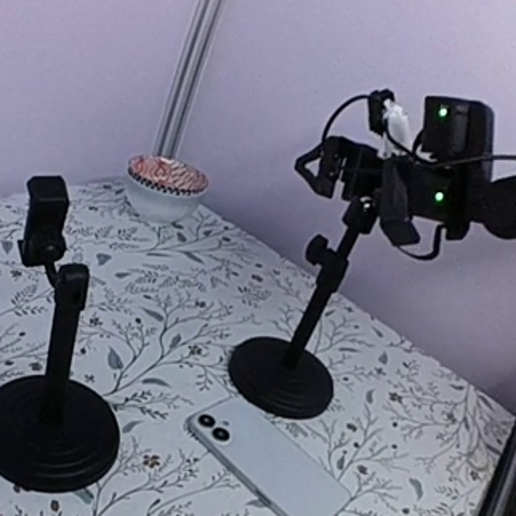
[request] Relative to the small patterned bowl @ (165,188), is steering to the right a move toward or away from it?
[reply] away from
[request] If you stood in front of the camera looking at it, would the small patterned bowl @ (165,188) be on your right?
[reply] yes
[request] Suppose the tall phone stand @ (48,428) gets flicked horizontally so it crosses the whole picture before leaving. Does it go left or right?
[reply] right
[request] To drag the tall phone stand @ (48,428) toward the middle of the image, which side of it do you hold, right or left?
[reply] right
